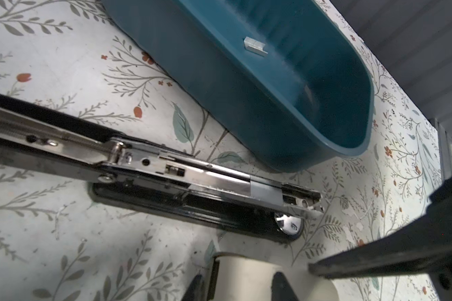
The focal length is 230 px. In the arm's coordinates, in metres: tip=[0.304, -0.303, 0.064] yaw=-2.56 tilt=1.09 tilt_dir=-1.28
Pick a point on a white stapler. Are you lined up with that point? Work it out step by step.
White stapler: at (243, 290)
Where the gripper would land, going straight down: (208, 290)
Error right in the picture ≈ 0.015 m
Error up in the picture ≈ 0.000 m
Picture right, in the arm's axes = (cos(yaw), sin(yaw)) = (cos(-2.56), sin(-2.56)) = (-0.836, -0.549)
Picture up, in the arm's axes = (-sin(yaw), cos(yaw)) = (0.549, -0.836)
Move = error right · picture right + error up · picture up = 0.015 · (-0.836, -0.549) + 0.000 · (0.549, -0.836) = (-0.013, -0.008) m
New position = tip + move = (0.304, -0.303) + (-0.013, -0.008) = (0.291, -0.311) m
Distance to move = √((-0.013)² + (-0.008)²) = 0.015 m
Lined up (within 0.02 m)? 0.015 < 0.02, so yes
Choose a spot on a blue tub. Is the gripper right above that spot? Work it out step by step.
Blue tub: at (165, 57)
Where the gripper would land, going straight down: (208, 290)
Error right in the picture ≈ -0.044 m
Error up in the picture ≈ 0.138 m
Picture right, in the arm's axes = (cos(yaw), sin(yaw)) = (cos(-2.56), sin(-2.56)) = (-0.836, -0.549)
Picture up, in the arm's axes = (-sin(yaw), cos(yaw)) = (0.549, -0.836)
Move = error right · picture right + error up · picture up = -0.044 · (-0.836, -0.549) + 0.138 · (0.549, -0.836) = (0.113, -0.091) m
New position = tip + move = (0.304, -0.303) + (0.113, -0.091) = (0.417, -0.394) m
Distance to move = √(0.113² + (-0.091)²) = 0.145 m
Lined up (within 0.02 m)? 0.145 ≥ 0.02, so no
